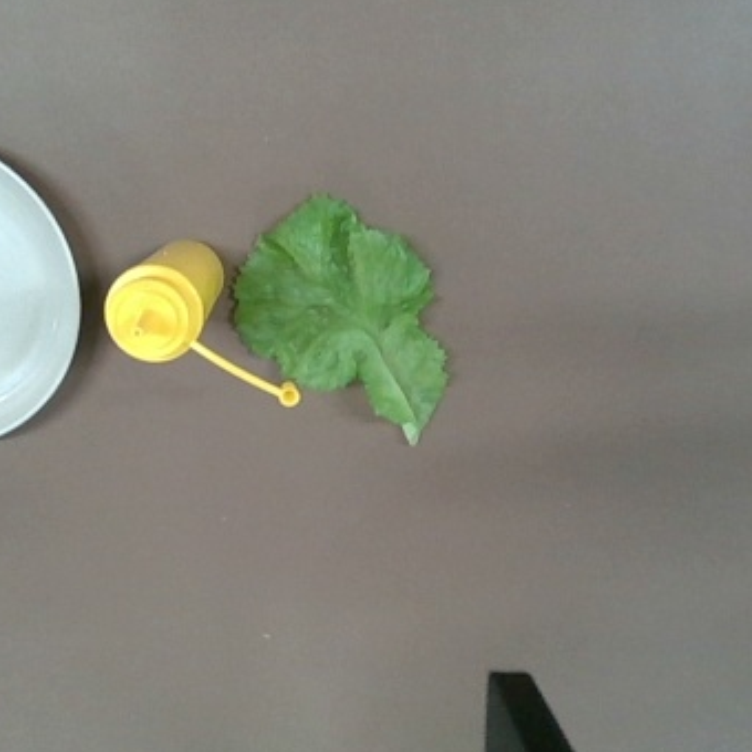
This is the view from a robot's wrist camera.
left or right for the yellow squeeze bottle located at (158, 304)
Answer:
left
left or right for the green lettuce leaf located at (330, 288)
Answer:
right
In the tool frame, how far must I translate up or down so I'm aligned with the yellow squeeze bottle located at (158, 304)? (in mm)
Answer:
67 mm up
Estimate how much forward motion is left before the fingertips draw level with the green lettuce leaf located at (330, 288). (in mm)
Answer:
approx. 382 mm
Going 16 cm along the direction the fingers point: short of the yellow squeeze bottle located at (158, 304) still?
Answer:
yes
